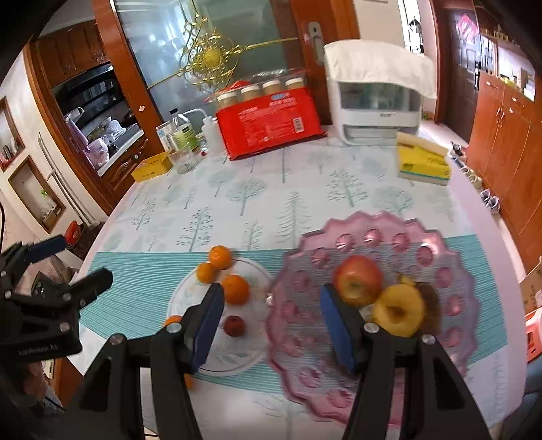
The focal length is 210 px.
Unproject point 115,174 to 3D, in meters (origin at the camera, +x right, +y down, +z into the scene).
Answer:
(-1.214, -0.453, 1.229)

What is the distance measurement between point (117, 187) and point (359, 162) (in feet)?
5.373

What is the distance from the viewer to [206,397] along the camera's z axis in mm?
215

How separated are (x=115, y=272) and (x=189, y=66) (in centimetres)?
71.1

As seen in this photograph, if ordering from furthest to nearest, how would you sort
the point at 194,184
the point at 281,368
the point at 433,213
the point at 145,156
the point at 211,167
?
the point at 145,156, the point at 211,167, the point at 194,184, the point at 433,213, the point at 281,368

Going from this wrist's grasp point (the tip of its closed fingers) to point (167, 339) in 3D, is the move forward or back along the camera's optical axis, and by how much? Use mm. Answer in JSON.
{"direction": "back", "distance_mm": 65}

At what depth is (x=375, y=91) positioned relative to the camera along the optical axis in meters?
0.382

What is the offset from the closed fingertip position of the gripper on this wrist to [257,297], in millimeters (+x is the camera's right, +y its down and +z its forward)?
(-22, 61, 177)

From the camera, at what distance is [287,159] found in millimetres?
530

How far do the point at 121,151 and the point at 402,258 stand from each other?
185.8 cm

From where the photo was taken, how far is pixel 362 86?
377 mm

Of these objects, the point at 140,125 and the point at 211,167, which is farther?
the point at 140,125

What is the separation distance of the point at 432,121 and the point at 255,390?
11.637 feet

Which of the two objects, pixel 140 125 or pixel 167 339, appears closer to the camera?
pixel 167 339

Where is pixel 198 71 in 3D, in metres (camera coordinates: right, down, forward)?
(-0.260, -0.574, 0.536)

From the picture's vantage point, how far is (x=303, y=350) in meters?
0.210

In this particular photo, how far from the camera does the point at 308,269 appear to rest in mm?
266

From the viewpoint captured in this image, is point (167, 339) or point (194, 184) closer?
point (167, 339)

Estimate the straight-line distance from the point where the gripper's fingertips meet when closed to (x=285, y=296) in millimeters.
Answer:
118

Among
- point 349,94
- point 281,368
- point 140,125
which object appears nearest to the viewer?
point 281,368

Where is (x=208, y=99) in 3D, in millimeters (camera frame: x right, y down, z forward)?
(-184, -393, 495)

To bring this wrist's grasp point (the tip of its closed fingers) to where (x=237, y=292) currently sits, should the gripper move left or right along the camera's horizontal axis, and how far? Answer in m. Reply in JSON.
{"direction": "left", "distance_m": 0.050}

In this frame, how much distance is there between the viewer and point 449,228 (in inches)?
11.36

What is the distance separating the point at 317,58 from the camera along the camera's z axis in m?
0.468

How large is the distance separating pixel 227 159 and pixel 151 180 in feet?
1.069

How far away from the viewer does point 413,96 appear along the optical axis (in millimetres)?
360

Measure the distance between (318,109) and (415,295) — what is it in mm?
618
